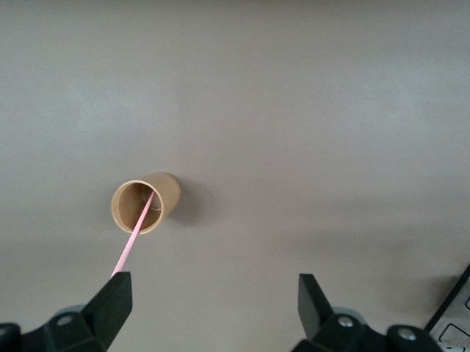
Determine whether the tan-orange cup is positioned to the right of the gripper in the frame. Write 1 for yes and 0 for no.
0
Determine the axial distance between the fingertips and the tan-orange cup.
Approximately 0.306 m
